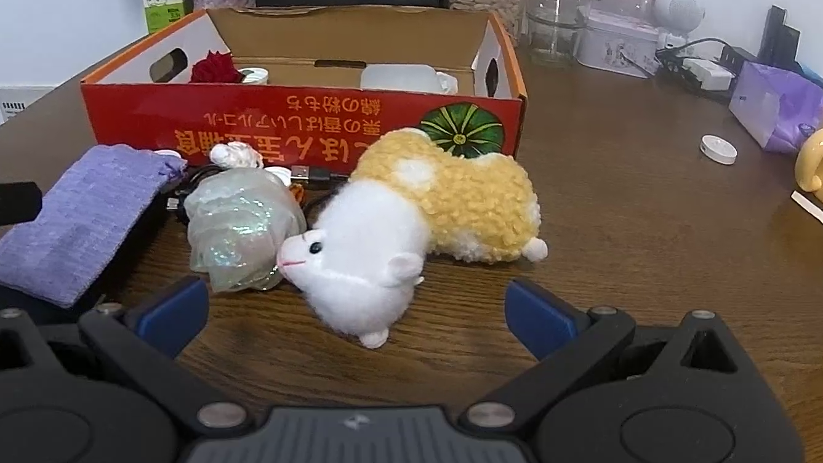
line length the purple cloth pouch at (87, 215) to the white cap at (718, 150) = 0.511 metres
width of the crumpled iridescent bag at (241, 221) in scene = 0.060 metres
Distance (the crumpled iridescent bag at (241, 221), the red cardboard box at (297, 122)) = 0.104 metres
